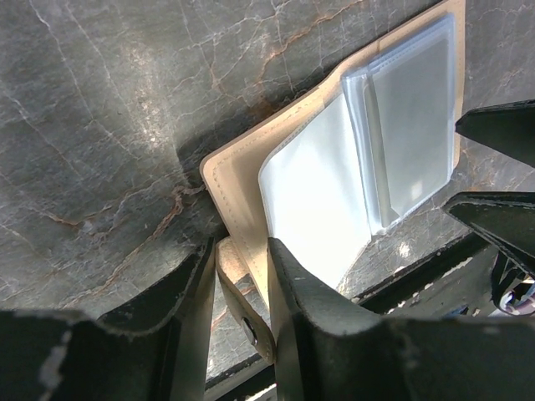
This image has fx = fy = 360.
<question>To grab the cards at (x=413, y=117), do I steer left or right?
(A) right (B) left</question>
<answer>A</answer>
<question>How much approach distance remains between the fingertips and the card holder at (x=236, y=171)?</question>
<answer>15mm.</answer>
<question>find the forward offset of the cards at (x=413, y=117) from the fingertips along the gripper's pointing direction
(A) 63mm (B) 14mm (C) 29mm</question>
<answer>A</answer>
